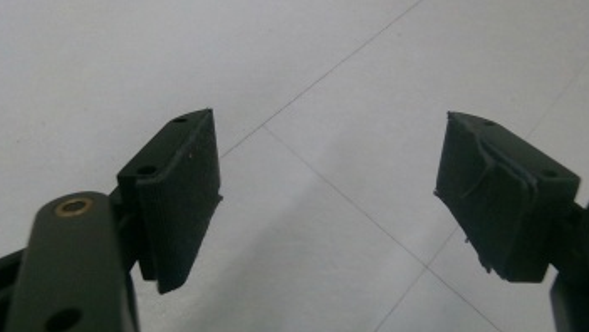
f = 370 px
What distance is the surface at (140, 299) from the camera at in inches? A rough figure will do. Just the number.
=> 5
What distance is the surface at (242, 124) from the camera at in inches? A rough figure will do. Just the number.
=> 7
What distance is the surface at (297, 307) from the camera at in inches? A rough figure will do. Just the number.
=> 5
